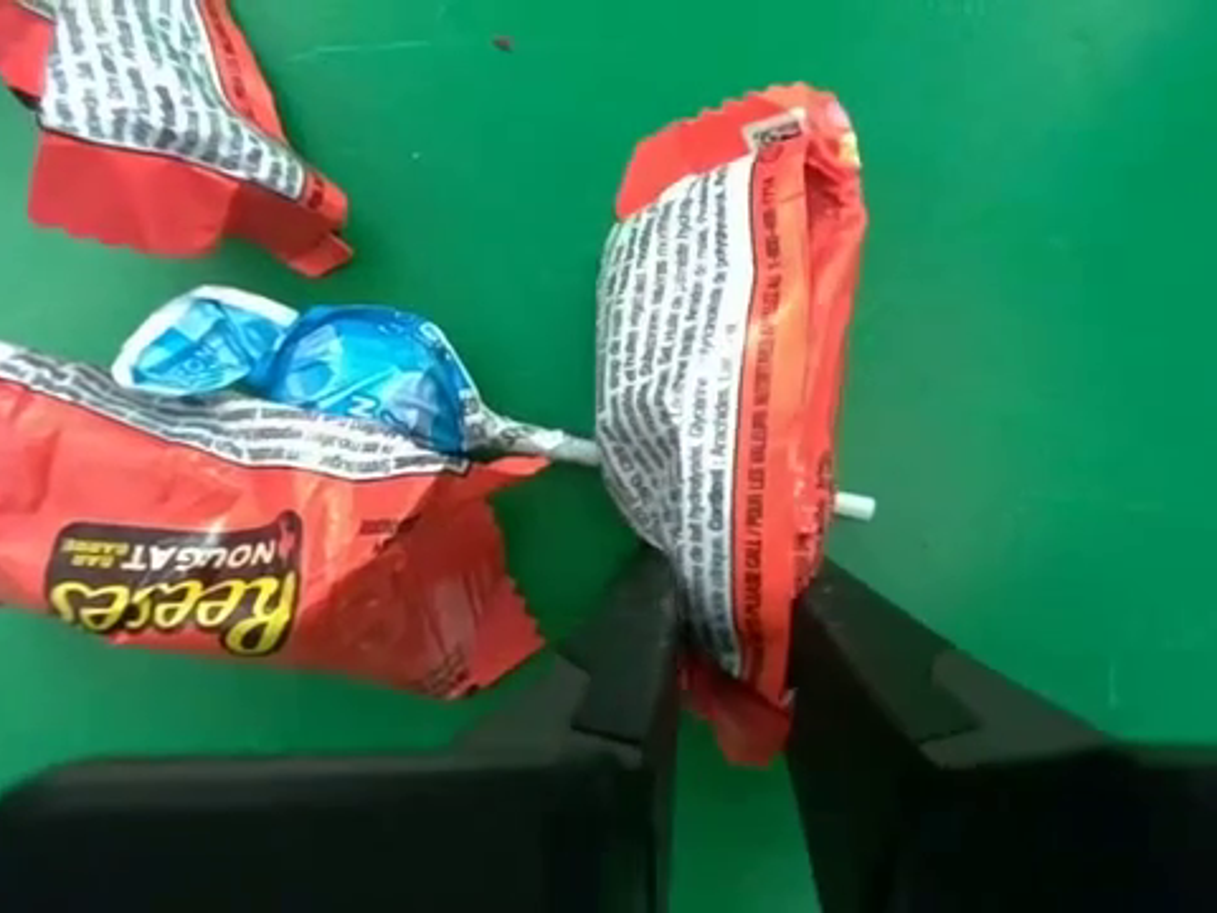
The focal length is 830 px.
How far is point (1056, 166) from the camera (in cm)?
11.6
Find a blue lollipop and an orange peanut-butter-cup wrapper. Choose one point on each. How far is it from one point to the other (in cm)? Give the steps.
Blue lollipop: at (346, 363), depth ~ 9.7 cm
Orange peanut-butter-cup wrapper: at (728, 381), depth ~ 8.5 cm
Gap across the image ~ 4.3 cm
Depth gap = 9.7 - 8.5 = 1.2 cm
Straight-line distance = sqrt(gap across the image**2 + depth gap**2) = sqrt(4.3**2 + 1.2**2) = 4.5 cm
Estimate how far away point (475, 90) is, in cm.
11.7
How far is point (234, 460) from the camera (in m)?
0.093
